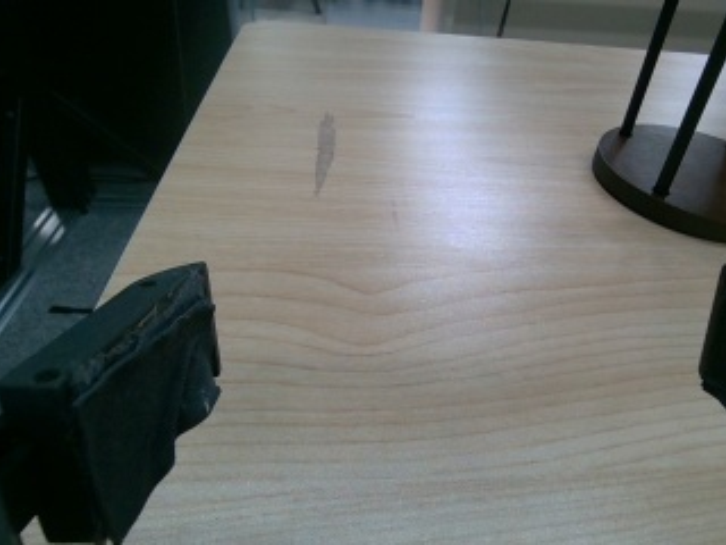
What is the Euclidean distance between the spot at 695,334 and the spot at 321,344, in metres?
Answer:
I'd say 0.137 metres.
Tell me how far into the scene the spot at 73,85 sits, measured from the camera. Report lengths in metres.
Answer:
Approximately 1.269 metres.
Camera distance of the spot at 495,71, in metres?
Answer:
Roughly 0.387 metres.
